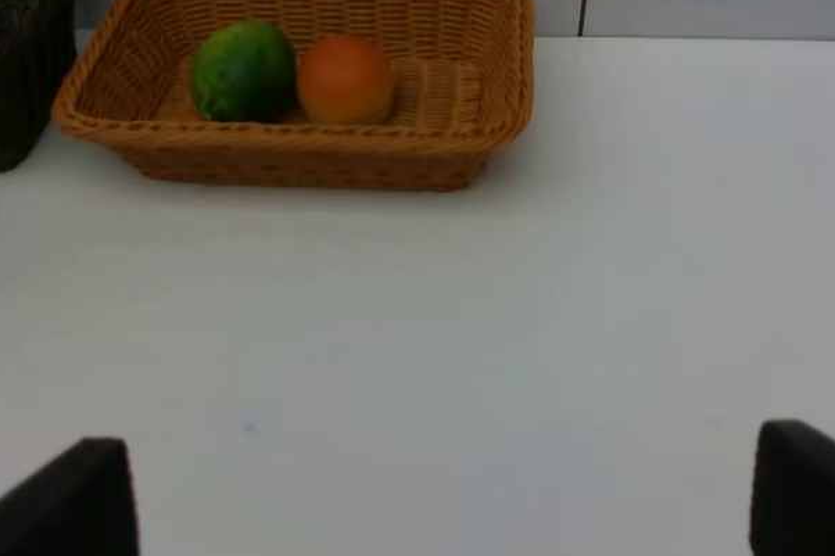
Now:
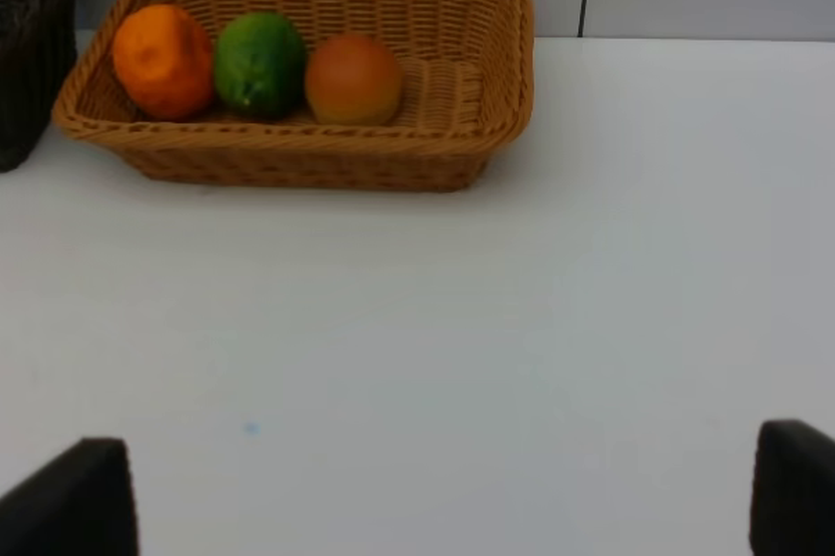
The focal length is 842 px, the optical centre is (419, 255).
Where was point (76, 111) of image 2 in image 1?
[76, 109]
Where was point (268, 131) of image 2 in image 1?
[267, 129]
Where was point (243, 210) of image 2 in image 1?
[242, 209]
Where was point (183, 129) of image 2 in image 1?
[183, 128]
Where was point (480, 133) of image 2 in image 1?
[480, 133]
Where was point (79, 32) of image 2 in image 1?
[79, 31]
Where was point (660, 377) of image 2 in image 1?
[661, 377]
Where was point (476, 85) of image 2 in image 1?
[476, 84]
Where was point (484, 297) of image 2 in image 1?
[484, 296]
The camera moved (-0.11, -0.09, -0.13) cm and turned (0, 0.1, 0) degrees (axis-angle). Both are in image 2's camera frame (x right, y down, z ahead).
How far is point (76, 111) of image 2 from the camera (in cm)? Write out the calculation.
In image 1: (76, 109)
Lens distortion: small
Corrected for the turn = (76, 109) rotated by (0, -0.1, 0) degrees = (74, 109)
Parallax in x = 74 - 76 = -2 px, too small to triangulate
Depth by eye ≈ 51.8 cm
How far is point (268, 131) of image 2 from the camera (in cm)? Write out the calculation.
In image 1: (267, 129)
Lens distortion: small
Corrected for the turn = (267, 129) rotated by (0, -0.1, 0) degrees = (265, 129)
Parallax in x = 265 - 268 = -3 px, too small to triangulate
Depth by eye ≈ 50.3 cm
